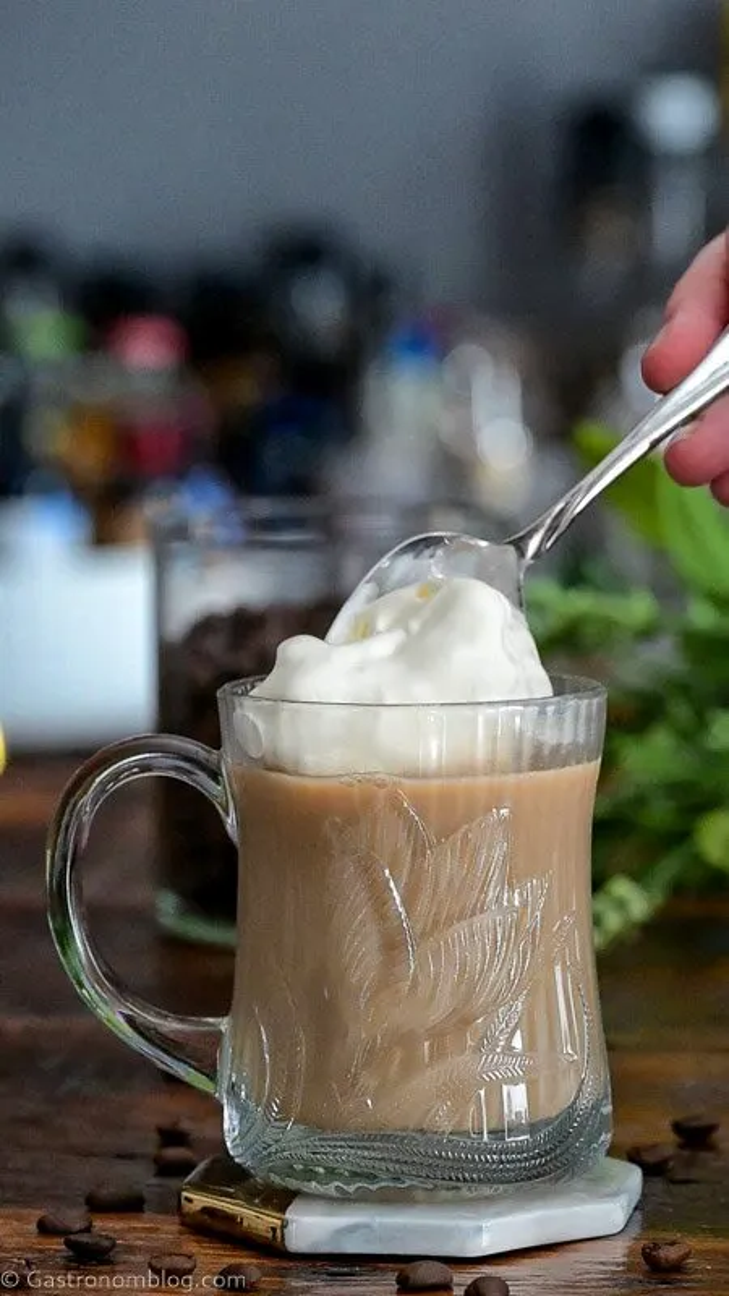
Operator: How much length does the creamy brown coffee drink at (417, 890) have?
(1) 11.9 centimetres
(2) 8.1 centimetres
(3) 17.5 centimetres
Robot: (1)
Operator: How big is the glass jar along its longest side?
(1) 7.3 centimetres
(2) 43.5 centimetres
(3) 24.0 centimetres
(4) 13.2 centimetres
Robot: (4)
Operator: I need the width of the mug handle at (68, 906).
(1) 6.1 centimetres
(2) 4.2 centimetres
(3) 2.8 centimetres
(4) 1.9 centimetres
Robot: (2)
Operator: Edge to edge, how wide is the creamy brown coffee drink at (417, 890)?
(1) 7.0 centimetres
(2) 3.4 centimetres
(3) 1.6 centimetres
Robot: (1)
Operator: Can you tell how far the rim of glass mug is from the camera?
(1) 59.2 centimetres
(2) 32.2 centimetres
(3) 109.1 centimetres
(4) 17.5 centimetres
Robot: (1)
